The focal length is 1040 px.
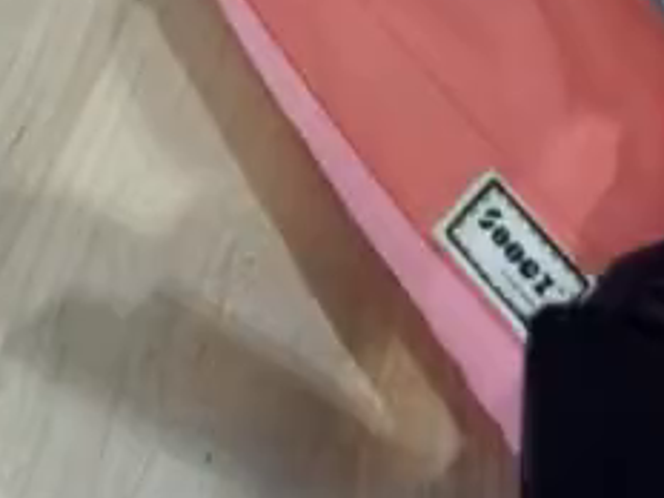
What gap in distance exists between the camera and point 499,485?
0.246 m

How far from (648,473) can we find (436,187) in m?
0.116

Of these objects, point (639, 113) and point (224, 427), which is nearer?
point (639, 113)

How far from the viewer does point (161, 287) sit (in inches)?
10.45

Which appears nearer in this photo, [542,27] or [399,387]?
[542,27]

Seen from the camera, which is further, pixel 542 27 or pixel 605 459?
pixel 542 27

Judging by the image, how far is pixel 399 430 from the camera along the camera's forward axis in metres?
0.251

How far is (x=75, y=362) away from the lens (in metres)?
0.254

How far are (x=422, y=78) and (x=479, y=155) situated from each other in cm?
2.4

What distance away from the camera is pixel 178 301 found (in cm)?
26.4

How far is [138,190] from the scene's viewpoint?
27.9cm

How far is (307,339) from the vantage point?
26.1 centimetres

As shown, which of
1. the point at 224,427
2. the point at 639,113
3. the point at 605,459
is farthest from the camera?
the point at 224,427

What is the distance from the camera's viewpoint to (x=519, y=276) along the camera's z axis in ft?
0.743

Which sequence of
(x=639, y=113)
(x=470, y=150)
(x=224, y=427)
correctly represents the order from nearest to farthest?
(x=639, y=113), (x=470, y=150), (x=224, y=427)

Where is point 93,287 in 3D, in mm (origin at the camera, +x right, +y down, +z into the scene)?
(-56, 9, 264)

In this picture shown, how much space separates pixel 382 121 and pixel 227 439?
8.1cm

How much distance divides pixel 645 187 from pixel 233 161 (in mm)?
124

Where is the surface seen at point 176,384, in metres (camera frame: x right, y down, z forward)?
(-0.035, 0.031, 0.253)

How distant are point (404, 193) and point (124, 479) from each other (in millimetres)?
88

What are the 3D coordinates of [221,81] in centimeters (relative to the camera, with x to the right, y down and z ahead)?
(-3.0, -4.7, 29.9)

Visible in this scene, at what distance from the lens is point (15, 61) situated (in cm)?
29.6

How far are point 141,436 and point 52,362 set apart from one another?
0.027 metres
